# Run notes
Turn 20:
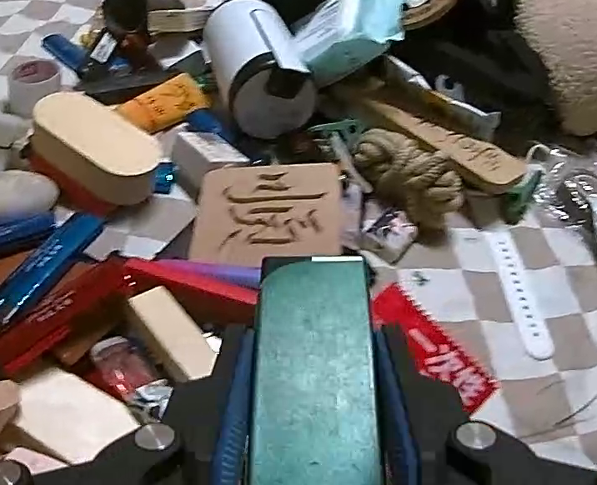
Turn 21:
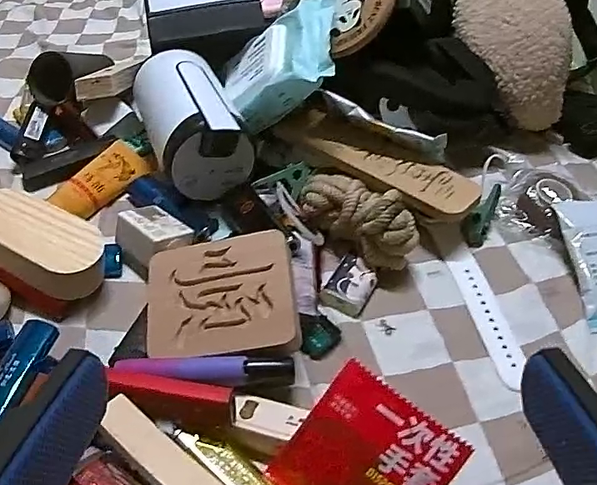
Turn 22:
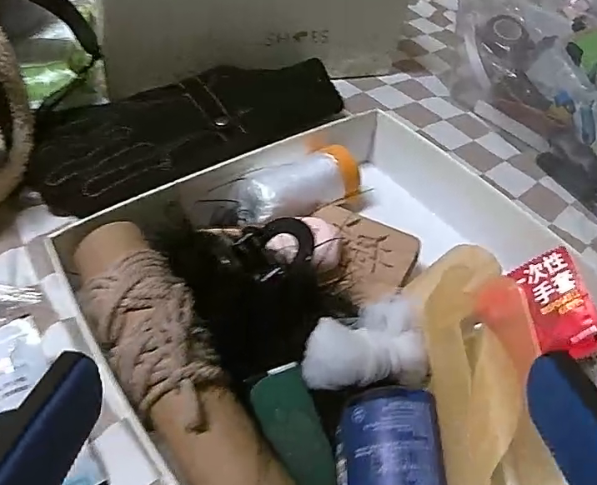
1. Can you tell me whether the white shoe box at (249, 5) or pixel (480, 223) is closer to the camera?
Looks like pixel (480, 223).
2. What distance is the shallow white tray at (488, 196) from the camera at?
Estimated at 13.6 in.
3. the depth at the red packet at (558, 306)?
I'd estimate 10.1 in.
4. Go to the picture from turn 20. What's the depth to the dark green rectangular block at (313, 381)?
Looks like 4.3 in.
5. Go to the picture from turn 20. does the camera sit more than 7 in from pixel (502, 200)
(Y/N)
Y
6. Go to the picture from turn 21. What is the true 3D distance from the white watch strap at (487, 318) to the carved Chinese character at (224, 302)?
Best guess: 6.0 in.
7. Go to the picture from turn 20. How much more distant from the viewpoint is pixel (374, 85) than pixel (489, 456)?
by 12.8 in
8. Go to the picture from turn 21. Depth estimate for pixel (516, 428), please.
Pixel (516, 428) sits about 9.2 in away.
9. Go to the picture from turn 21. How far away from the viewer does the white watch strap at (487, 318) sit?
Maybe 11.3 in.
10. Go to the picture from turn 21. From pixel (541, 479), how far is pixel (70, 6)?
Looks like 27.6 in.
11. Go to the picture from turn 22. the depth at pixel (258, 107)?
Maybe 16.4 in.
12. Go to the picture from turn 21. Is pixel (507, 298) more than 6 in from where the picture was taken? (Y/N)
Y
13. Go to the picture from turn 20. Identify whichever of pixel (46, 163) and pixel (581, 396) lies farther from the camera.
Pixel (46, 163) lies farther out.
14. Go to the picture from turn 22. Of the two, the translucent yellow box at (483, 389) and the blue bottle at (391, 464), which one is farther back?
The translucent yellow box is farther.
